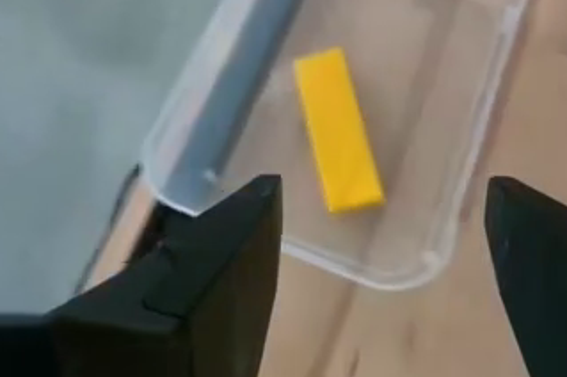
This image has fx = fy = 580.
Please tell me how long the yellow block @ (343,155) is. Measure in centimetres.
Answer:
Approximately 9.0 centimeters
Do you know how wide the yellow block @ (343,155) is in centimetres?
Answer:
Approximately 2.9 centimeters
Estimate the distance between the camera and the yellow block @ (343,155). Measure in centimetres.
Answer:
Approximately 30.5 centimeters
